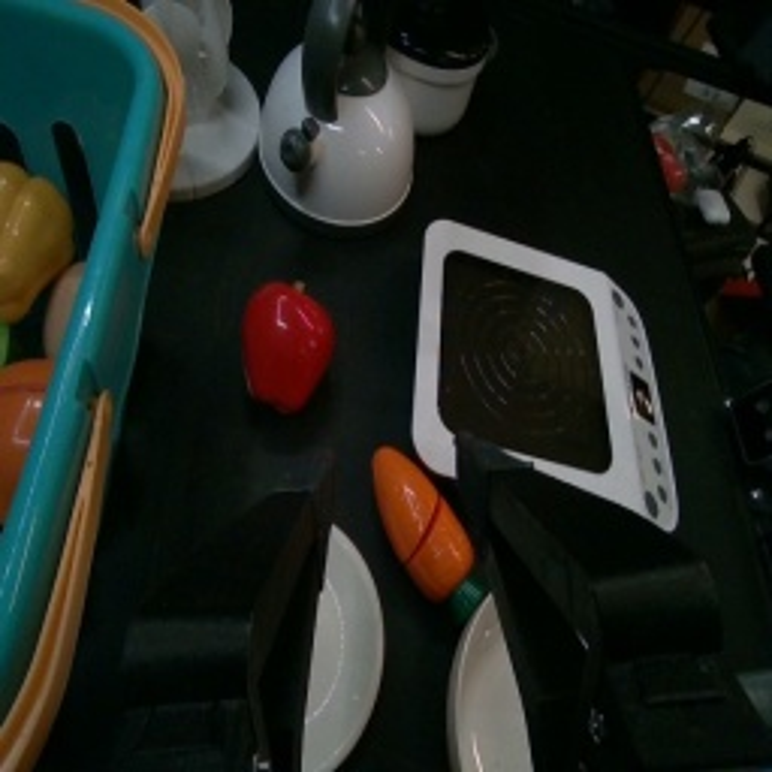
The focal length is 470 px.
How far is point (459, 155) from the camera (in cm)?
41.8
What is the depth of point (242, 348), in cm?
26.5
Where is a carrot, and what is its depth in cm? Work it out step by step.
Location: (420, 520)
Edge pixels: (391, 537), (443, 502)
Apparent span = sqrt((443 - 391)^2 + (537 - 502)^2) = 63 px
True span: about 3.1 cm
Distance = focal length * true span / apparent span = 470 * 3.1 / 63 = 23.1 cm
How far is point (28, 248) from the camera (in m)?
0.231
